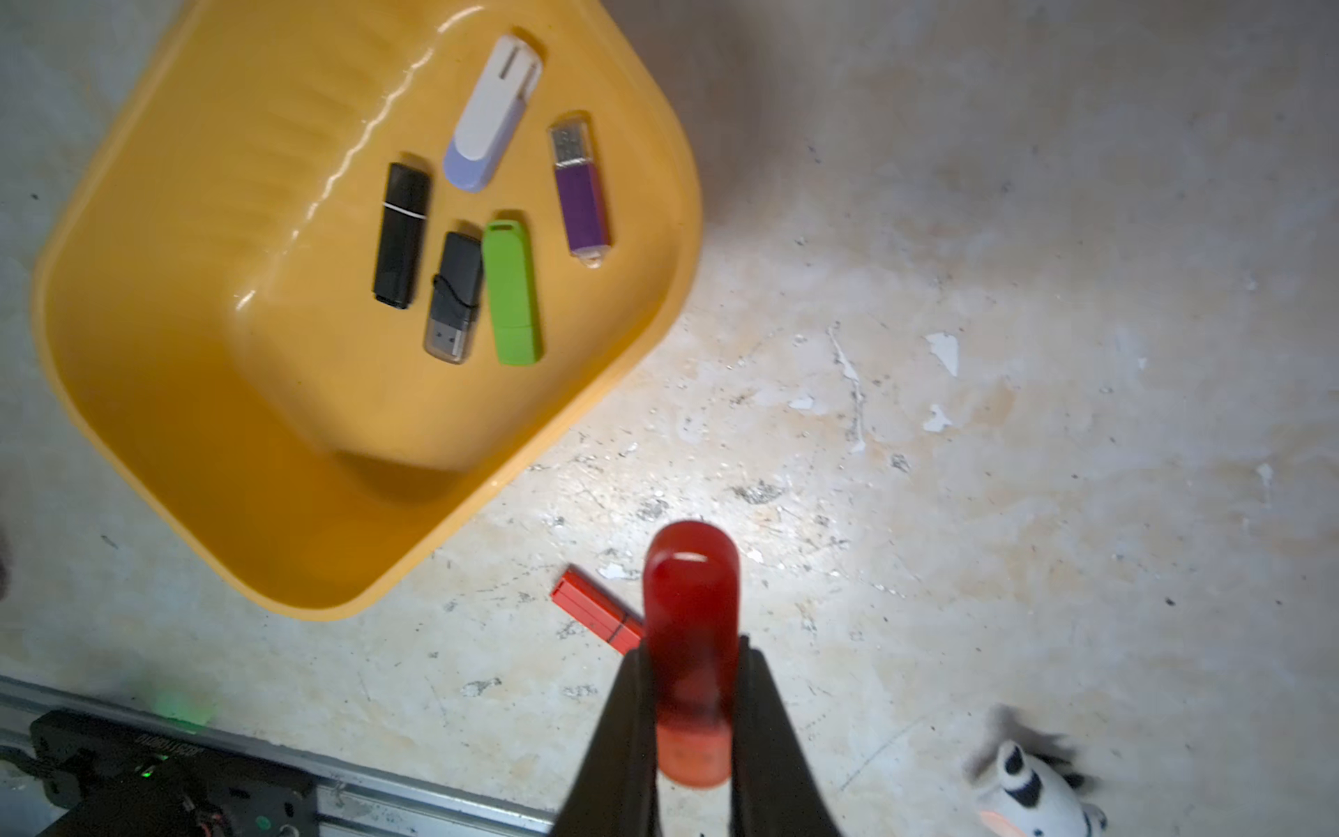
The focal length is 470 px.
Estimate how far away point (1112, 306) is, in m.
0.190
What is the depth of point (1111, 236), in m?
0.184
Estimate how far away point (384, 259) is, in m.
0.212
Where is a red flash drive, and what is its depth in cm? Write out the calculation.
Location: (692, 615)
Endpoints: (647, 654), (739, 656)
Size in the image = √((739 - 647)² + (656 - 654)²) = 92 px
True size ≈ 1.4 cm
Distance from the camera = focal length × true size / size in the image = 470 × 1.4 / 92 = 7.2 cm
